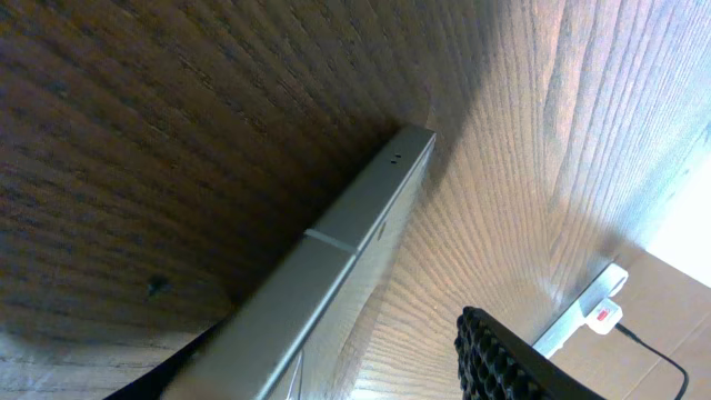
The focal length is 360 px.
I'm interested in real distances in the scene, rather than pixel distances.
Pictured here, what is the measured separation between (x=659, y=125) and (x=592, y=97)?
14.9 centimetres

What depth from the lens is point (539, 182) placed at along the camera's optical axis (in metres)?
0.17

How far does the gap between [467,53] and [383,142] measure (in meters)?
0.03

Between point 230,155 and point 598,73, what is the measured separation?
147mm

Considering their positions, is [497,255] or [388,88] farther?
[497,255]

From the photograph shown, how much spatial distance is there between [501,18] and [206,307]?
10.0 cm

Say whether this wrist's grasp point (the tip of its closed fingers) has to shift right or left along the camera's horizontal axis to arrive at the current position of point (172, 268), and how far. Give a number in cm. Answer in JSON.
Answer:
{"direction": "left", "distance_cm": 3.6}

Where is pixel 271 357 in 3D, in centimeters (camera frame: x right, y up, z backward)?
(-1.1, -2.0, -4.7)

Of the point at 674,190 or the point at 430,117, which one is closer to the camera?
the point at 430,117

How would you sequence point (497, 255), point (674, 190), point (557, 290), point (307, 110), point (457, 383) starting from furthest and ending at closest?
point (674, 190)
point (557, 290)
point (457, 383)
point (497, 255)
point (307, 110)

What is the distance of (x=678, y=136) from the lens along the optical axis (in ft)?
1.03

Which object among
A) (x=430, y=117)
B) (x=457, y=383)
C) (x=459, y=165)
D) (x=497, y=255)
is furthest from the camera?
(x=457, y=383)

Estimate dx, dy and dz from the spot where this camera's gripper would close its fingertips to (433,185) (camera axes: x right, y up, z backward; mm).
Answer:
(25, 39, -19)

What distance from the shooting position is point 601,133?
18.6 cm

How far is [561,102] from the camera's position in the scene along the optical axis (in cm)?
13.6

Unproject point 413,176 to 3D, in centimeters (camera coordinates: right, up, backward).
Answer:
(1.3, 0.6, -8.2)

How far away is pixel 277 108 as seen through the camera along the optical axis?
66 mm

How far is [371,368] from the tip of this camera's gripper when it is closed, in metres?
0.10

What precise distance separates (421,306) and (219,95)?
0.14 meters

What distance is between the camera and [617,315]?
0.54 meters

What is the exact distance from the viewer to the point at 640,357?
33.19 inches

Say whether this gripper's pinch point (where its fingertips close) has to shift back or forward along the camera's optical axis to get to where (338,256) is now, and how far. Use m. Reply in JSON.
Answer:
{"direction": "back", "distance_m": 0.038}

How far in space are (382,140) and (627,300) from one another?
43.01 inches

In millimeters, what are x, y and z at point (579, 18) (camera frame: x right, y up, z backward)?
(68, 56, -110)

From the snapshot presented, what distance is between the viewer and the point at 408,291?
151mm

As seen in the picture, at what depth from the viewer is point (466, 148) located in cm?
11.3

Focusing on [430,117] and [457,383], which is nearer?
[430,117]
